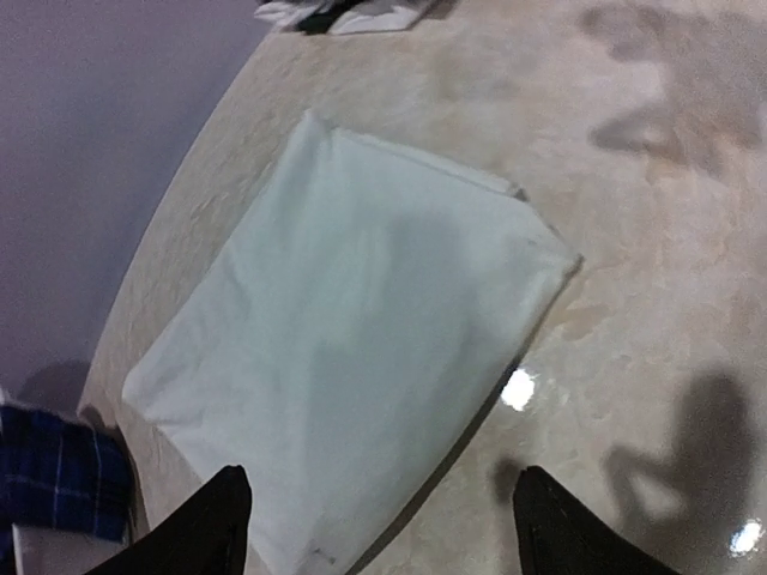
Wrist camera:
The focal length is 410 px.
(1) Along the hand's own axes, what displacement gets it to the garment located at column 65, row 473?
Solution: left 0.314 m, then down 0.208 m, then forward 0.121 m
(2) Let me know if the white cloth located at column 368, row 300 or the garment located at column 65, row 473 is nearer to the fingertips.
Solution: the white cloth
